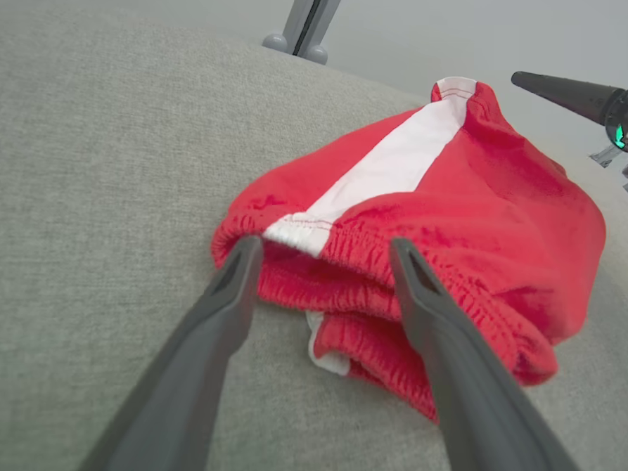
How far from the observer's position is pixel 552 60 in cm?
67.7

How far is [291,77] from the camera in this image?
0.26 metres

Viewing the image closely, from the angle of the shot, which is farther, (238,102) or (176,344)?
(238,102)

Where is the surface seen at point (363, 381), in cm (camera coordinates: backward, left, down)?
(-14.6, -2.1, 6.2)

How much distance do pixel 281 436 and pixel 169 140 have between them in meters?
0.14

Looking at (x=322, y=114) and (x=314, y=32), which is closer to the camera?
(x=322, y=114)

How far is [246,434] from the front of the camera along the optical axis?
12.2 cm

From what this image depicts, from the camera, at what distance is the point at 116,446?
55 mm

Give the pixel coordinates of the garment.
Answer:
(494, 192)

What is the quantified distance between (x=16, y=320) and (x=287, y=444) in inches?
3.88

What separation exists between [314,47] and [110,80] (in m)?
0.48

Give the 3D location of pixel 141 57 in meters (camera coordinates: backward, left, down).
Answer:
(-0.206, 0.102, -0.106)

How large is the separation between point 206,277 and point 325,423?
0.07 metres

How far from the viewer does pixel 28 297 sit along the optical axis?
0.12 metres

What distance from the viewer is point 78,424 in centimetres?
10.7

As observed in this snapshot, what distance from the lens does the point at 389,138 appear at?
0.787ft

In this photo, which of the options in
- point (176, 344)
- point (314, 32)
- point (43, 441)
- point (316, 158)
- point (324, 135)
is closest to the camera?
point (176, 344)

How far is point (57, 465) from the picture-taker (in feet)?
0.33
